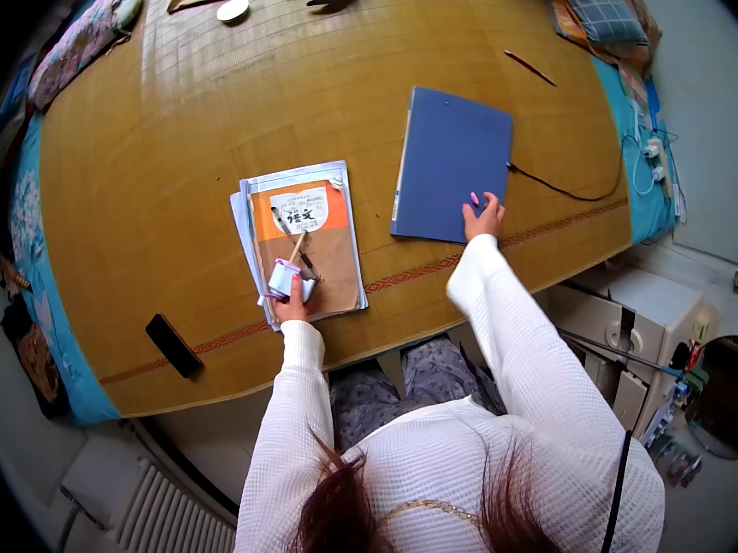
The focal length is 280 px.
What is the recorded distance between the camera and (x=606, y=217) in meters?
0.593

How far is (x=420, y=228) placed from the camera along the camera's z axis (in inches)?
21.22

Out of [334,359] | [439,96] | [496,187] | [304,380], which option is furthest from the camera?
[334,359]

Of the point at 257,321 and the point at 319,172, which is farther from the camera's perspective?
the point at 257,321

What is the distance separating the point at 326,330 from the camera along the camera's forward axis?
0.602 m

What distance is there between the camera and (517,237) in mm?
579

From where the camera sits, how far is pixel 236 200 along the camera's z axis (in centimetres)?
49.2

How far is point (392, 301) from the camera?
59.0 centimetres

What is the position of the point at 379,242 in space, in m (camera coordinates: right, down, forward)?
(0.021, -0.068, 0.557)

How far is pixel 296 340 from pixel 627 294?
1271 millimetres

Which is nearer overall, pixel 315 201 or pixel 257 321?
pixel 315 201

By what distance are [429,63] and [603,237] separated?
0.664 m

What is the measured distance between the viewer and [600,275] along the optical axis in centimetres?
100.5

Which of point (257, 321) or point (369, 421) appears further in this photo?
point (257, 321)

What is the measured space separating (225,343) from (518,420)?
22.79 inches

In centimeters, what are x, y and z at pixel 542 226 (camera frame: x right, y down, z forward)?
(40.9, -12.3, 57.7)

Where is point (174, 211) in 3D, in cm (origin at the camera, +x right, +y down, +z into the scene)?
(-41.5, -13.8, 48.6)

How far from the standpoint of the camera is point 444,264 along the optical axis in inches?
22.69

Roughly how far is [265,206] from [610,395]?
5.290 feet

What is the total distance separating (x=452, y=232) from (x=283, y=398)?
1.418ft

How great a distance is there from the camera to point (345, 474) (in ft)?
0.552

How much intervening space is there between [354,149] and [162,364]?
0.686 metres

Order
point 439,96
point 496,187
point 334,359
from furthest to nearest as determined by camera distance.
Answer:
point 334,359, point 496,187, point 439,96
